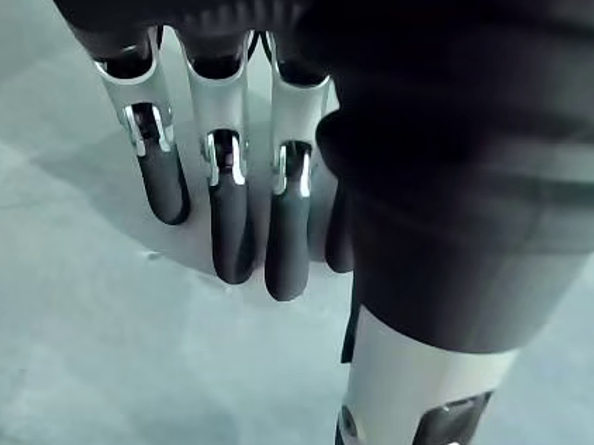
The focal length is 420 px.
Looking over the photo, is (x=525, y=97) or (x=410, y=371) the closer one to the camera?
(x=525, y=97)

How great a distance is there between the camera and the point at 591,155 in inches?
1.93

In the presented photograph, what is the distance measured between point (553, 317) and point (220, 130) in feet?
0.388

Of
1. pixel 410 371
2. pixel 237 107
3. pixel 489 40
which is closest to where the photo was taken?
pixel 489 40

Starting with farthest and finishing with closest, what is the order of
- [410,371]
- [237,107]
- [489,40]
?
[237,107], [410,371], [489,40]

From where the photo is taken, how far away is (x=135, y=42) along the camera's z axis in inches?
4.18

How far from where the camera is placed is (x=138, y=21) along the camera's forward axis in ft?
0.241

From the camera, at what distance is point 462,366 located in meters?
0.065

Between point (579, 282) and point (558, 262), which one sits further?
point (579, 282)

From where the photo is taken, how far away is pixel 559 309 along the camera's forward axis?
129 mm

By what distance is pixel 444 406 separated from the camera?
69 mm

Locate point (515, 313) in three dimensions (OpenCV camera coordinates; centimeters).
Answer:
(3.1, 1.3, 5.9)

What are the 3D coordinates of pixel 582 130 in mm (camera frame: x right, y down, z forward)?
(32, -11, 47)

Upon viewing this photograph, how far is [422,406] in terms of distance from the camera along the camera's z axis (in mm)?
70

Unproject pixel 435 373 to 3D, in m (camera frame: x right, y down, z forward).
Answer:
(0.022, 0.024, 0.066)

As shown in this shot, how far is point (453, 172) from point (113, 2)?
60 millimetres

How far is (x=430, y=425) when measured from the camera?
0.235 feet

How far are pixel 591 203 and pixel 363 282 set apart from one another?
0.112 ft

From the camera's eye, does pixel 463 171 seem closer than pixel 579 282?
Yes

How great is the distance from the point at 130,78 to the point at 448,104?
3.84 inches

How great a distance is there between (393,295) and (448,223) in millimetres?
16

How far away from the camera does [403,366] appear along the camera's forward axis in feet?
0.225

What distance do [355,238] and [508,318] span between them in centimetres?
2.6
